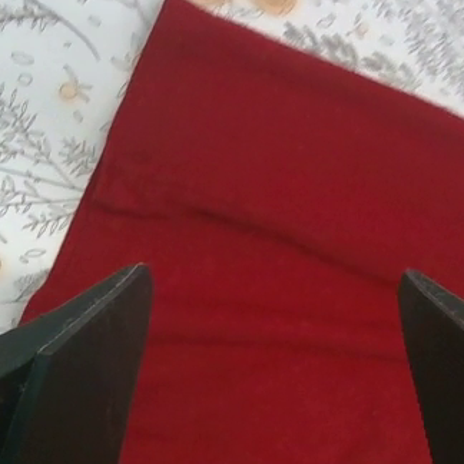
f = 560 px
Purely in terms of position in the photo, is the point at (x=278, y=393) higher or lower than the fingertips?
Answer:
The point at (x=278, y=393) is lower in the photo.
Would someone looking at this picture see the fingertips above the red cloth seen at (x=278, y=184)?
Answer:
No.
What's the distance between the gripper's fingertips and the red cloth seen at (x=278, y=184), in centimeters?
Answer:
Right now, the red cloth seen at (x=278, y=184) is 15.9 centimeters from the gripper tips.
